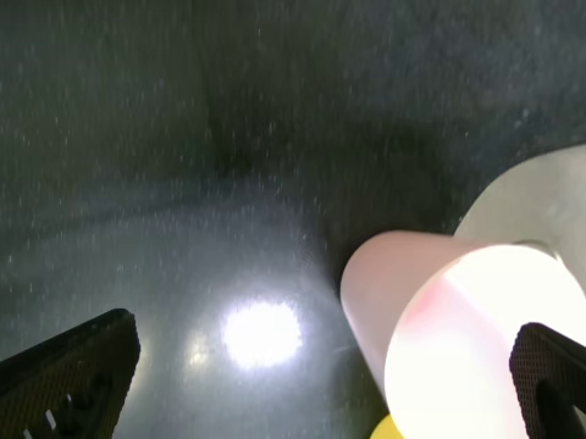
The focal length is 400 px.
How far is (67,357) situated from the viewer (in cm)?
8.3

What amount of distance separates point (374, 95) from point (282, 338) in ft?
0.41

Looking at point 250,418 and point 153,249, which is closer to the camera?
point 153,249

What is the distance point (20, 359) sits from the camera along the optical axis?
0.08 m

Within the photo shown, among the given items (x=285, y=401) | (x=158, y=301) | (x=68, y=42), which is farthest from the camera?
(x=285, y=401)

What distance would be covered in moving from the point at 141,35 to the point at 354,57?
93 mm

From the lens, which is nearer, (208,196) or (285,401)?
(208,196)

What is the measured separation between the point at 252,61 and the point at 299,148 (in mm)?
43

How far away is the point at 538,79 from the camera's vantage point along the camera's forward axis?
208 mm

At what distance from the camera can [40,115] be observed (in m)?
0.16

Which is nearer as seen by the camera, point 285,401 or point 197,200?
point 197,200

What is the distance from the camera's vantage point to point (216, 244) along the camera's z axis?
0.18 metres

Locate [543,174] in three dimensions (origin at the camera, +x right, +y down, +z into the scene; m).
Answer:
(0.142, -0.025, 0.218)

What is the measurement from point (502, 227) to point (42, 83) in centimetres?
23.1

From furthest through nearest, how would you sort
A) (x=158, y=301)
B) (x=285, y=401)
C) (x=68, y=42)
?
(x=285, y=401) → (x=158, y=301) → (x=68, y=42)

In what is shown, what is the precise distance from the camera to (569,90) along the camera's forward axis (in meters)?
0.21

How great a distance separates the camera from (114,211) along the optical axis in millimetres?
170

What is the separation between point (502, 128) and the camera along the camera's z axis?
8.16 inches

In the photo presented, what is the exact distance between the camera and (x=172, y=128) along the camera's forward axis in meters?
0.17

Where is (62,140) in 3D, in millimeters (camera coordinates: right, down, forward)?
(-93, -32, 161)

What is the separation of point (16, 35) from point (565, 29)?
26.0cm

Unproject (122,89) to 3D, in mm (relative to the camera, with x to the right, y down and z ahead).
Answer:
(-70, -53, 163)

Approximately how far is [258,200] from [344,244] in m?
0.05
